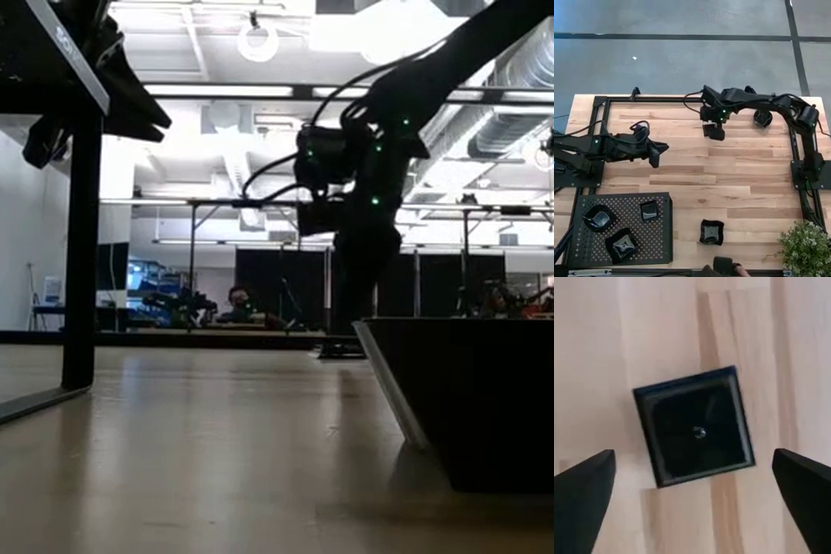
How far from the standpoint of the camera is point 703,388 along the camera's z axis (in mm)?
143

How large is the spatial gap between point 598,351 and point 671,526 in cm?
11.6

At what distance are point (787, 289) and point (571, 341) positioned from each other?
0.426 ft

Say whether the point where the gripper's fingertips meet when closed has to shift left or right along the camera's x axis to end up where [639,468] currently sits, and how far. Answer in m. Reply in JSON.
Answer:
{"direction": "left", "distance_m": 0.035}

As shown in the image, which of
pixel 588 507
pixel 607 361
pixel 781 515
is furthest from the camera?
pixel 781 515

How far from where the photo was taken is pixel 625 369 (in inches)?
5.66

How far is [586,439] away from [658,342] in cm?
7.1

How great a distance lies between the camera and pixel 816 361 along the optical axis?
156mm

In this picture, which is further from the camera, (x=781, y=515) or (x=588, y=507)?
(x=781, y=515)

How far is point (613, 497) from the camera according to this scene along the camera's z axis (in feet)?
0.491

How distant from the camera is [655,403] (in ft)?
0.461

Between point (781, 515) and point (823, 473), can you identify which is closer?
point (823, 473)

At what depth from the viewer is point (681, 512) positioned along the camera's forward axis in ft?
0.511

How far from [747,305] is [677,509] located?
13.0 cm

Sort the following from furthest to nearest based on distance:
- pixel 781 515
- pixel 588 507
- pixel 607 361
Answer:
pixel 781 515
pixel 607 361
pixel 588 507

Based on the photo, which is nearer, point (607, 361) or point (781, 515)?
point (607, 361)

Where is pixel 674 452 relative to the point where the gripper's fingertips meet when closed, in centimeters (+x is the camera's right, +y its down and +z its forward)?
(-1.3, 0.3, 3.4)

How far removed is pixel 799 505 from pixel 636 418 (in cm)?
9.5

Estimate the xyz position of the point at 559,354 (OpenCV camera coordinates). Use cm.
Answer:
(-7.7, -3.6, 13.9)

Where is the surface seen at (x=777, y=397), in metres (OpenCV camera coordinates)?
(0.051, -0.011, 0.155)

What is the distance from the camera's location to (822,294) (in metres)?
0.153

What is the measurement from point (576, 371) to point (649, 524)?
10.3cm

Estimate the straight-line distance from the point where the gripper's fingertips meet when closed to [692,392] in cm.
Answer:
4.5

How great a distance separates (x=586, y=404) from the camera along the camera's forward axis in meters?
0.143

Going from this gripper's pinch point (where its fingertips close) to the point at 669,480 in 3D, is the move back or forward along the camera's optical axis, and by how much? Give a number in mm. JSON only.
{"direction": "forward", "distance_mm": 35}

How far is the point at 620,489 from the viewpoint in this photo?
0.150 meters

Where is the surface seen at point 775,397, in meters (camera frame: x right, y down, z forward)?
(0.050, -0.011, 0.155)
